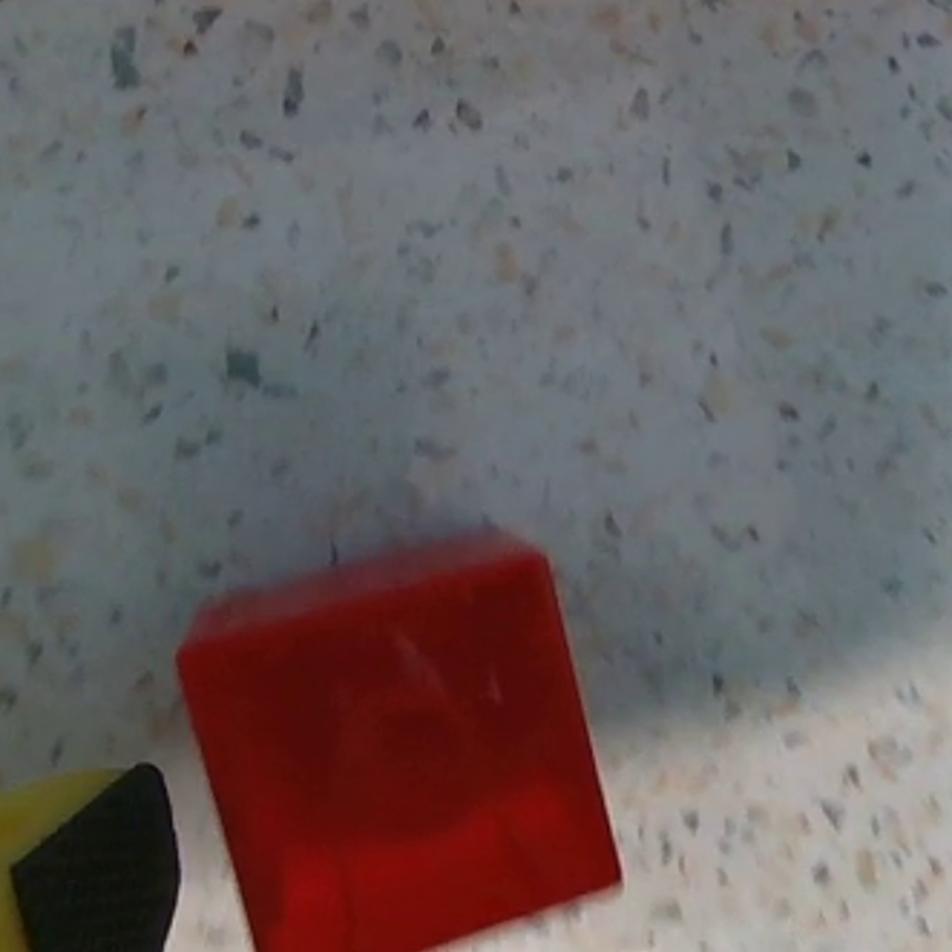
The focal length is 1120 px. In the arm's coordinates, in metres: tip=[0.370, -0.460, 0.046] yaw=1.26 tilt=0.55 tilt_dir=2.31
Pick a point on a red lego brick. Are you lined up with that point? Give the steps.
Red lego brick: at (386, 708)
Going straight down, the gripper lands at: (563, 813)
Error right in the picture ≈ -0.016 m
Error up in the picture ≈ 0.010 m
Picture right, in the arm's axes = (cos(yaw), sin(yaw)) = (cos(1.26), sin(1.26)) = (0.306, 0.952)
Picture up, in the arm's axes = (-sin(yaw), cos(yaw)) = (-0.952, 0.306)
Move = error right * picture right + error up * picture up = -0.016 * (0.306, 0.952) + 0.010 * (-0.952, 0.306) = (-0.014, -0.012) m
Target = tip + move = (0.370, -0.460) + (-0.014, -0.012) = (0.356, -0.472) m
Length of the move = sqrt((-0.014)^2 + (-0.012)^2) = 0.018 m
Lined up (within 0.02 m)? 0.018 < 0.02, so yes
